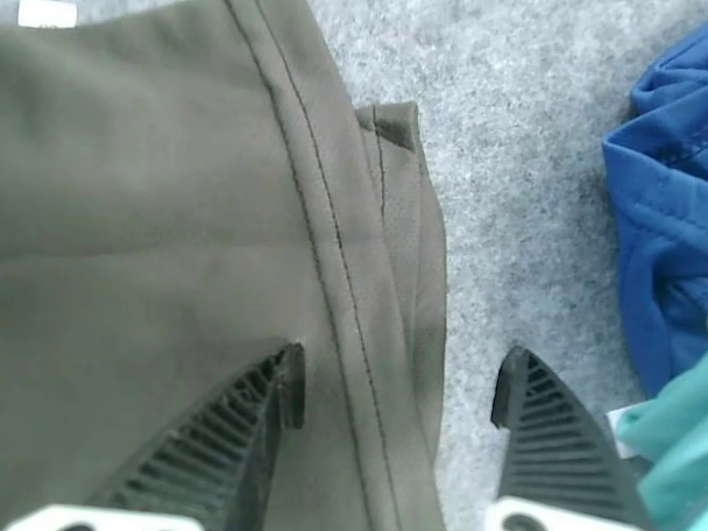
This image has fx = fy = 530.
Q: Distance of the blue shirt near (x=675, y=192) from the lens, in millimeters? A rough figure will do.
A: 130
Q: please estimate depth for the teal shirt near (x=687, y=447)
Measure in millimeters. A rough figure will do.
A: 114
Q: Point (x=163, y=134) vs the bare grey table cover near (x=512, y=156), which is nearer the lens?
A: point (x=163, y=134)
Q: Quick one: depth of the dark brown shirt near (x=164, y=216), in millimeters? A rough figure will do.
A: 136
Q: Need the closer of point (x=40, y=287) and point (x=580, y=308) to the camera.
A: point (x=40, y=287)
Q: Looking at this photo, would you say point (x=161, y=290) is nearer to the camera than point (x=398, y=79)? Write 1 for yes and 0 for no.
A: 1
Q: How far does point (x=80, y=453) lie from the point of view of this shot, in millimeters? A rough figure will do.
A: 135
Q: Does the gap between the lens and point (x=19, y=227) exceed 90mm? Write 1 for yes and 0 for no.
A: 1
